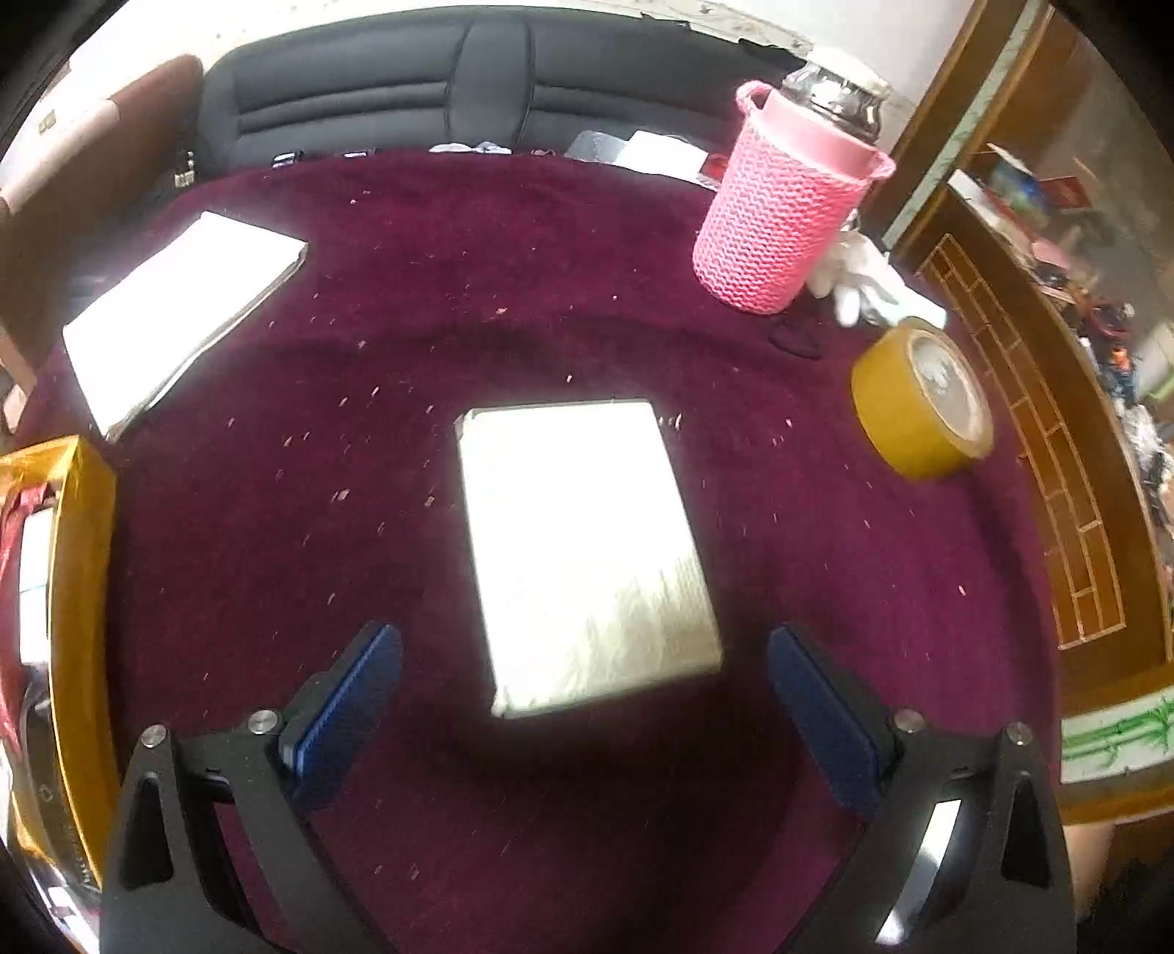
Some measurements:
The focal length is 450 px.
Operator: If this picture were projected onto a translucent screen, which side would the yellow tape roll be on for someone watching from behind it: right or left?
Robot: Left
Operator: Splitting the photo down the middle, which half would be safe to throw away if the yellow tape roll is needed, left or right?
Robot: Left
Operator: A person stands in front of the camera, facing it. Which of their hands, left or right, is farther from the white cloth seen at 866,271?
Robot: Right
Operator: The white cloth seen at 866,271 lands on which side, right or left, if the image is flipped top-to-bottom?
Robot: Right
